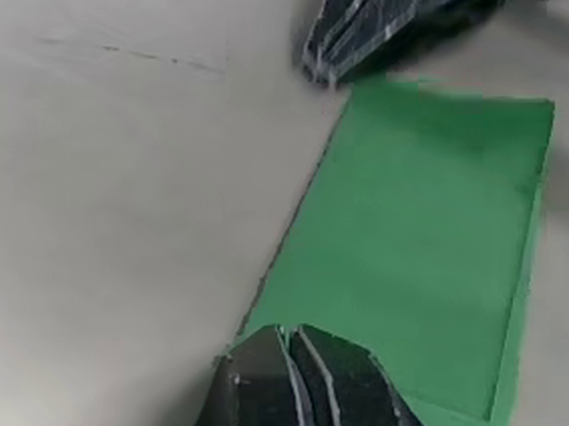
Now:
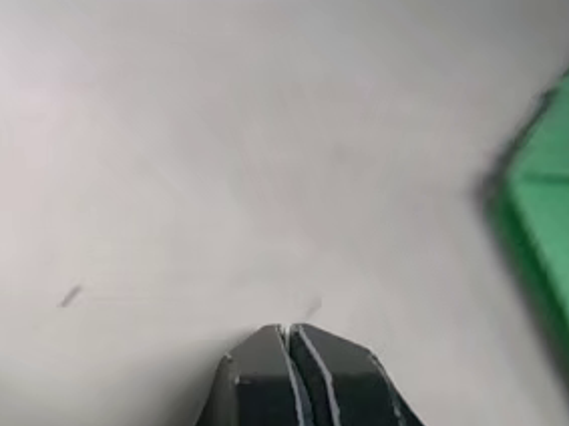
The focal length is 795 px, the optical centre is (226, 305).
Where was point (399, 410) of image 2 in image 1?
on the gripper
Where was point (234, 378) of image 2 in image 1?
on the gripper
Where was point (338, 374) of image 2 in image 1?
on the gripper
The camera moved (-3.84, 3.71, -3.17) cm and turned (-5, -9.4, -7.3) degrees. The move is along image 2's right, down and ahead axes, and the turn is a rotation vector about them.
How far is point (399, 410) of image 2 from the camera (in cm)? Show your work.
In image 1: it moves with the camera, so can't triangulate
Depth ≈ 7.3 cm
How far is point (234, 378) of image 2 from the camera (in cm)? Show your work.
In image 1: it moves with the camera, so can't triangulate
Depth ≈ 7.6 cm
